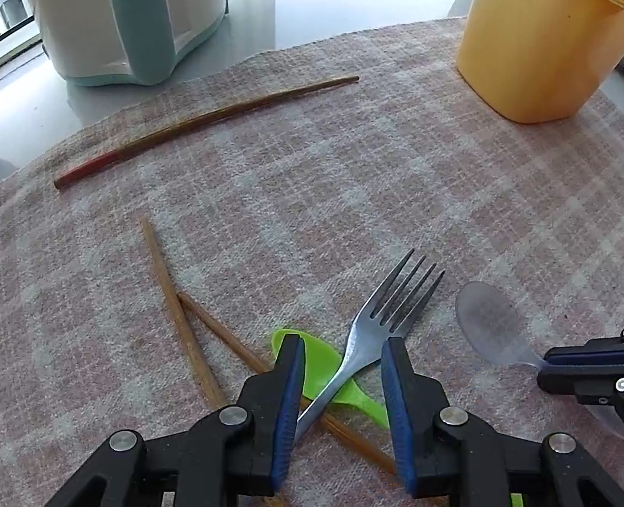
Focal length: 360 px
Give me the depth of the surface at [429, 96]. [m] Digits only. 0.242
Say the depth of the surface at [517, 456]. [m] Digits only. 0.064
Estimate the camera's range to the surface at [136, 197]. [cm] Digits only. 19.2
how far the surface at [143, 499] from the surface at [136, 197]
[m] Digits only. 0.169
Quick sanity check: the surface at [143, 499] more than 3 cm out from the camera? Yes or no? yes
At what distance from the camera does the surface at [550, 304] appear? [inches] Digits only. 6.8
